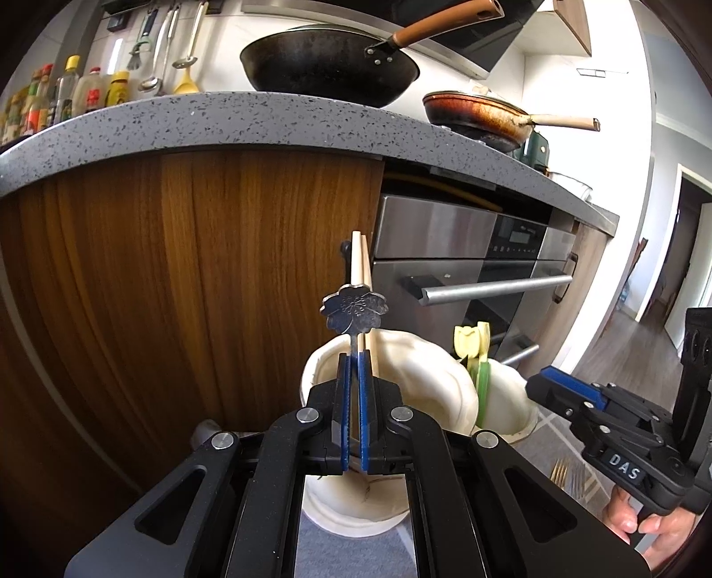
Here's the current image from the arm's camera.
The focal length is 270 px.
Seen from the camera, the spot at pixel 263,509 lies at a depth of 4.4 cm.
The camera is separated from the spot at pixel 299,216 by 25.1 cm.
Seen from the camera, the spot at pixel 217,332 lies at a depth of 27.0 cm.
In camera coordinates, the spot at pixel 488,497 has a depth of 4.8 cm.
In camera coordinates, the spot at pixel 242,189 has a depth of 21.4 cm.
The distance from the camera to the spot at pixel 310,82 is 34.4 cm.
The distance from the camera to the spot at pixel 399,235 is 30.9 cm.
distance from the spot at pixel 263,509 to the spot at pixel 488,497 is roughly 5.3 cm
